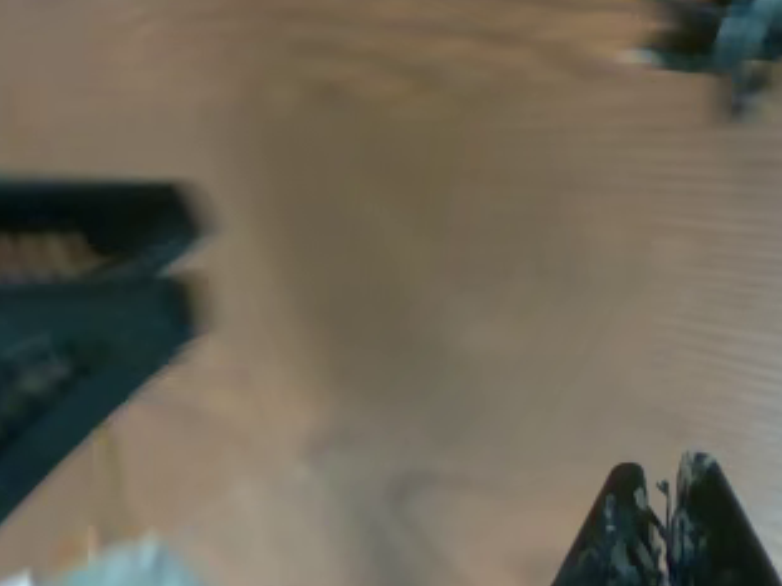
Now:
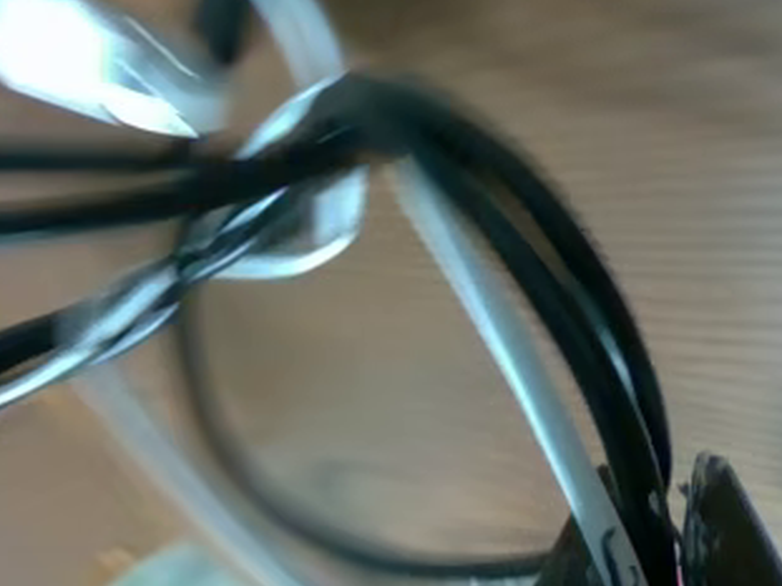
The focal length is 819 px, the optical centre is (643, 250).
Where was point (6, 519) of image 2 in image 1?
hidden
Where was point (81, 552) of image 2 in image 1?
[57, 521]
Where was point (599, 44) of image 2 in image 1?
out of view
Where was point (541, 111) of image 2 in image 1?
out of view
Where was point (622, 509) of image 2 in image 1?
on the gripper
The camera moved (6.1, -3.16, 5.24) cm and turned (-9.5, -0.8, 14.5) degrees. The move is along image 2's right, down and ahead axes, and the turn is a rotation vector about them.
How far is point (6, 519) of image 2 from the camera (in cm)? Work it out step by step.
In image 1: hidden, so can't triangulate
Depth ≈ 79.6 cm
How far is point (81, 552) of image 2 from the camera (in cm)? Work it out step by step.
In image 1: (57, 521)
Lens distortion: too large to triangulate
Depth ≈ 84.6 cm
